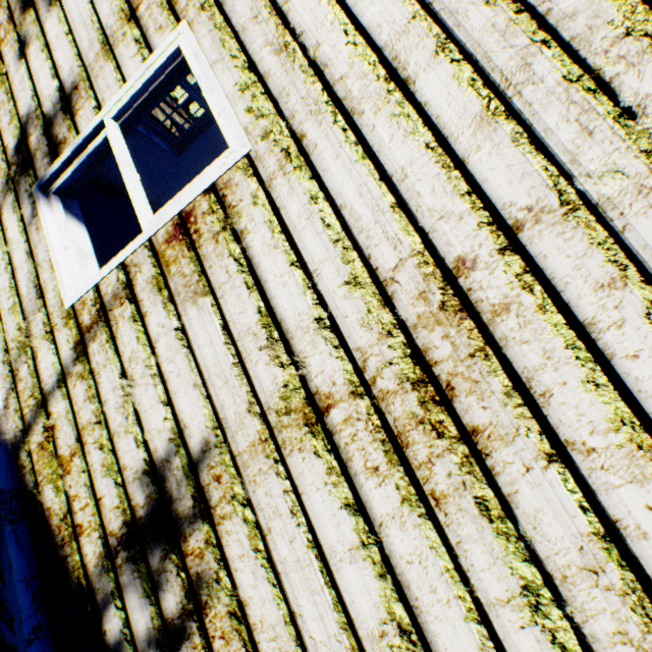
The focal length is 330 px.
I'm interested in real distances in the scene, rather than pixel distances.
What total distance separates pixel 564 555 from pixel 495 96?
1.64 meters

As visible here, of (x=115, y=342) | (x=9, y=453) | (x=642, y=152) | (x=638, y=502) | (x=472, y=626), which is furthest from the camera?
(x=9, y=453)

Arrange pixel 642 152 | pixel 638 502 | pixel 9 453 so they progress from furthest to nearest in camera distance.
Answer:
pixel 9 453 > pixel 642 152 > pixel 638 502

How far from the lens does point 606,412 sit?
1.05 metres

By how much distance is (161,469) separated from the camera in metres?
1.72

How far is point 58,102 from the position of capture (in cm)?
235

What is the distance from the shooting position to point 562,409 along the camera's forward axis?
1093 mm

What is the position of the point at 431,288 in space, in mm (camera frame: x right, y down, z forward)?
(415, -146, 1282)

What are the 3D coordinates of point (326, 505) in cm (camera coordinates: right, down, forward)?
(0, 76, 137)

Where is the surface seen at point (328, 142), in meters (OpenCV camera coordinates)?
(0.01, -0.85, 1.50)

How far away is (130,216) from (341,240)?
458cm

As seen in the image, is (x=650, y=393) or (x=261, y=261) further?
(x=261, y=261)

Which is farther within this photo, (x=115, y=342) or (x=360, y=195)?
(x=115, y=342)

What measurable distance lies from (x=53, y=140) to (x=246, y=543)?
9.67ft

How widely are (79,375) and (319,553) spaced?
1.77 metres

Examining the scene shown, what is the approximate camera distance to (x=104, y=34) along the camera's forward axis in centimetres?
221

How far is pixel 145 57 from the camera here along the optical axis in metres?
2.04

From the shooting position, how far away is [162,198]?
17.4ft

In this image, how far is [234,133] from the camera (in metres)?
1.70

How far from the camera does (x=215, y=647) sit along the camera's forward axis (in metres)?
1.52

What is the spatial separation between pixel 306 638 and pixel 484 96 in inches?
90.7

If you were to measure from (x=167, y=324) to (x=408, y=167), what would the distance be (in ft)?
4.73

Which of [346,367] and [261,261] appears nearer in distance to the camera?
[346,367]
